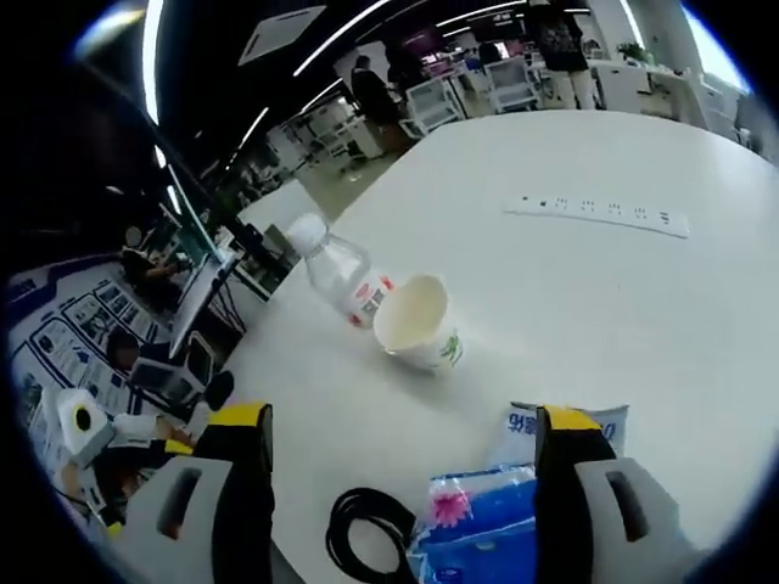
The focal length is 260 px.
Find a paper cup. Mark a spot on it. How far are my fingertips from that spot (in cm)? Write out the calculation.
Where the fingertips would meet: pixel (423, 401), depth ~ 12.8 cm
Paper cup: pixel (415, 329), depth ~ 20.2 cm
Forward = object depth - fingertip depth = 20.2 - 12.8 = 7.4 cm
Right of the fingertips ~ -0.1 cm
Down from the fingertips ~ -3.0 cm
Straight-line distance = sqrt(forward**2 + right**2 + down**2) = sqrt(7.4**2 + (-0.1)**2 + (-3.0)**2) = 8.0 cm
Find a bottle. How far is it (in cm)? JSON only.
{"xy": [342, 274], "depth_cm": 20.8}
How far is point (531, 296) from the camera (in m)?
0.25
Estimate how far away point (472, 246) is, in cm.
34.5
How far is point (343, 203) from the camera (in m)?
3.10
